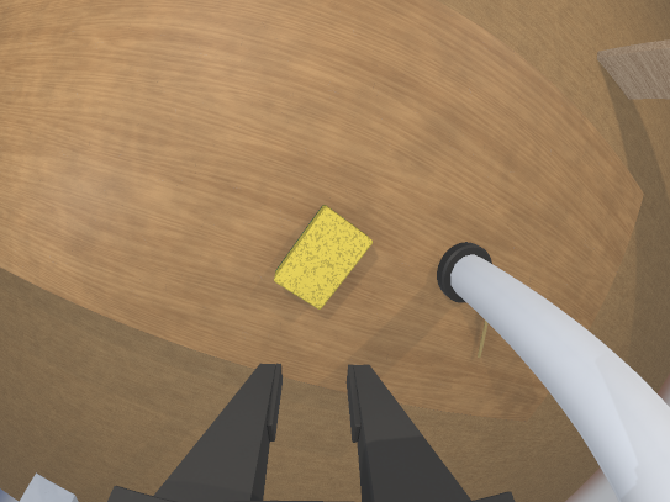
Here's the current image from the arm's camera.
- Where is the spot at pixel [163, 233] left-right relative to the gripper fingers, and how far? A rough figure will do. Don't use digits.
- Left by eight inches.
- How far is the sponge from where the fingertips are? A rough figure will do. Don't use digits.
- Ten inches.
- How far does the spot at pixel [441, 318] sit to either side of the jaws? A rough figure will do. Don't use digits.
- Right by eight inches.
- Where does the spot at pixel [117, 151] sit, left or right, with respect to the gripper?
- Left.
- To have my jaws aim straight at the spot at pixel [117, 151], which way in my camera view: up or down?
- Up.
